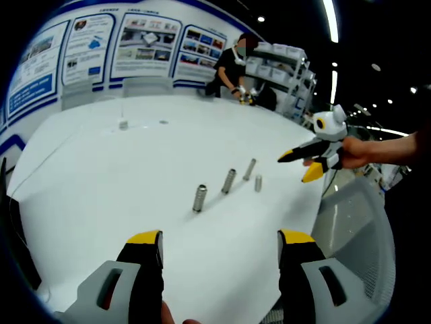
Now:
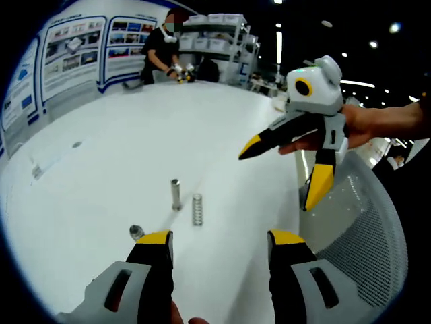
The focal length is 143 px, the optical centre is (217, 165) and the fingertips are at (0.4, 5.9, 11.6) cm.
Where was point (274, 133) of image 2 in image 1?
[301, 150]
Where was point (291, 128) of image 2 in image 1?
[312, 149]
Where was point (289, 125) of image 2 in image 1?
[311, 147]
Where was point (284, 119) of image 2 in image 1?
[309, 142]
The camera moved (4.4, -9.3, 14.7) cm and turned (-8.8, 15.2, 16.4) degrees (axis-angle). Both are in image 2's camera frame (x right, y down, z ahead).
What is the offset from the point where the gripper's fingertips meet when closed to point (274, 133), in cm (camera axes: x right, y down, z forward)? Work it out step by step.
Match in image 1: (301, 150)
Lens distortion: too large to triangulate
Estimated depth ~ 20.3 cm
Right of the camera ~ 8.6 cm
Down from the camera ~ -4.9 cm
Offset = (right, down, depth) - fingertips = (8.6, -4.9, 20.3) - (0.4, 5.9, 11.6) = (8.2, -10.8, 8.7) cm
Between the fingers? no
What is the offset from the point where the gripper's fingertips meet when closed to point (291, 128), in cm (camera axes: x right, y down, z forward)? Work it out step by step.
Match in image 1: (312, 149)
Lens distortion: too large to triangulate
Estimated depth ~ 19.1 cm
Right of the camera ~ 11.2 cm
Down from the camera ~ -5.5 cm
Offset = (right, down, depth) - fingertips = (11.2, -5.5, 19.1) - (0.4, 5.9, 11.6) = (10.8, -11.4, 7.5) cm
Between the fingers? no
